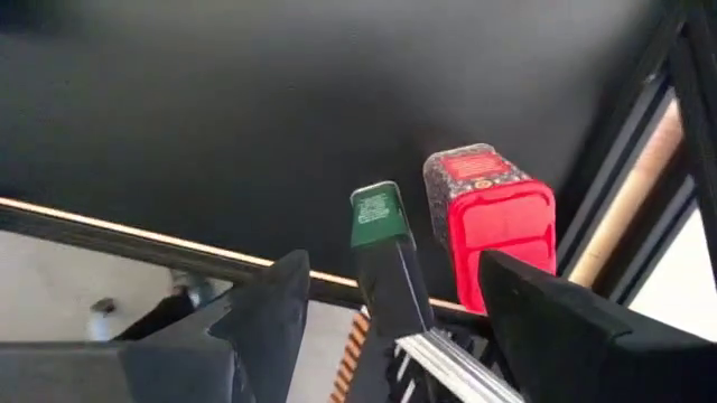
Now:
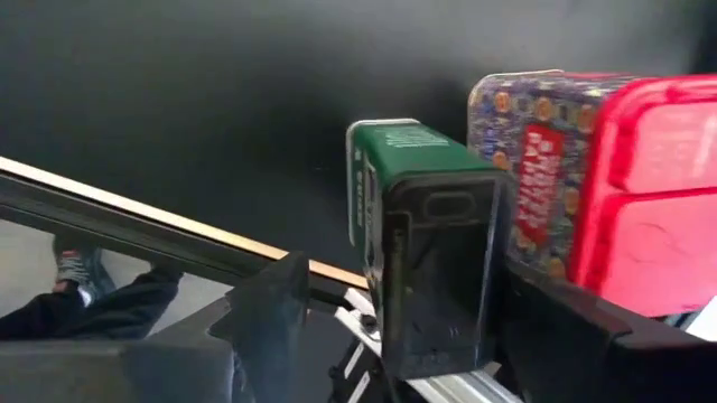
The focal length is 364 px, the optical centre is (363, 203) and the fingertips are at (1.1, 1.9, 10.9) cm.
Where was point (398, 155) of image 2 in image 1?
[359, 229]
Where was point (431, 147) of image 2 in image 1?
[376, 220]
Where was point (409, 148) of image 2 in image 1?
[365, 223]
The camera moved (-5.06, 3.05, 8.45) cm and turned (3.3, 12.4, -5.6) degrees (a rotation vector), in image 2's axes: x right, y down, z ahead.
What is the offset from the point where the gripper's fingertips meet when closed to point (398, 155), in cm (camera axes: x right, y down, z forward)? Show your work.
In image 1: (359, 229)
Lens distortion: small
With the camera's turn undone = (359, 229) rotated by (-3.3, -12.4, 5.6) degrees = (275, 247)
Parallax in x = 275 - 398 = -123 px
Pixels from centre = 275 - 363 = -88 px
Depth = (focal length * move right - pixels from centre * move ahead) / parallax = (364 * (-5.06) - (-88) * 8.45) / (-123) = (-1841.84 - (-743.6)) / (-123) = -1098.24 / (-123) = 8.9 cm
Right of the camera = (x - centre x) * depth / focal length = (398 - 363) * 8.9 / 364 = 0.9 cm
Down from the camera = (y - centre y) * depth / focal length = (155 - 203) * 8.9 / 364 = -1.2 cm
Offset = (right, down, depth) - fingertips = (0.9, -1.2, 8.9) - (1.1, 1.9, 10.9) = (-0.2, -3.1, -2.0) cm
Is that point where the fingertips would close? no
